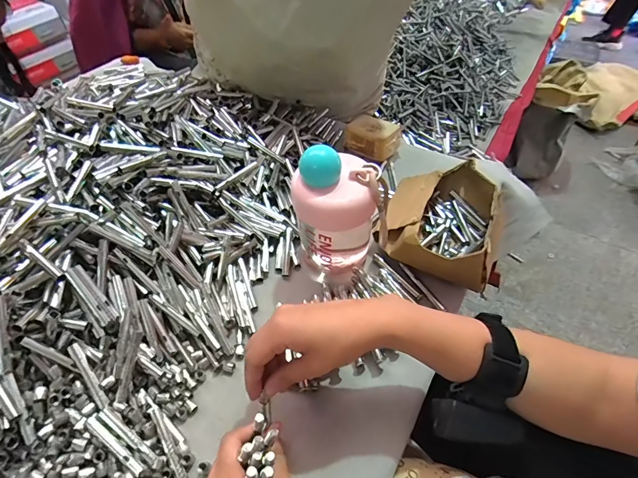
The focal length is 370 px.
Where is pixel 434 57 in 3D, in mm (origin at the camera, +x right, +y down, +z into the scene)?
(319, -501, 1008)

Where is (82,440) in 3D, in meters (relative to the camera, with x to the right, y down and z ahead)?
(-0.205, 0.175, 0.318)

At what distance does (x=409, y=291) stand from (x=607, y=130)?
2239mm

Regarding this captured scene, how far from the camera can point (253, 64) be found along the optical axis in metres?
0.60

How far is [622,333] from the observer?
1122 mm

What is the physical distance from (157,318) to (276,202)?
215mm

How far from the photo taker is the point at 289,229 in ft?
1.58

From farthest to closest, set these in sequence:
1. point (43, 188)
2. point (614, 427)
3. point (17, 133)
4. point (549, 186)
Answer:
point (549, 186) → point (17, 133) → point (43, 188) → point (614, 427)

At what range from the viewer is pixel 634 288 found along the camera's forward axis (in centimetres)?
124.6

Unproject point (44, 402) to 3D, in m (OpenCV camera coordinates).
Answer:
(-0.240, 0.143, 0.319)

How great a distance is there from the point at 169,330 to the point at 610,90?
2.70 metres

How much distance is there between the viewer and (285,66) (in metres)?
0.59

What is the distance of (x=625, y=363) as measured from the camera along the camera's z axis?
30.0 centimetres

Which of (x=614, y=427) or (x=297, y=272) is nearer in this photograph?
(x=614, y=427)

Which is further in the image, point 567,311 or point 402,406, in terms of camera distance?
point 567,311

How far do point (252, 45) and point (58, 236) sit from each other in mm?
383

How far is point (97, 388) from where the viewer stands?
0.34m

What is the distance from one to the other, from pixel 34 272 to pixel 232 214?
0.21 meters

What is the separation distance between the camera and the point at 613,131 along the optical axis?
199.9cm

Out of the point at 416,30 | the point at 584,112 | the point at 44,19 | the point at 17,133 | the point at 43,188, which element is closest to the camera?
the point at 43,188

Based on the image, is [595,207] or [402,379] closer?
[402,379]

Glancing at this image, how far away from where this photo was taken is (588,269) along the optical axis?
129.8 cm

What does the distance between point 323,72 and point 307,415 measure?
0.50 meters
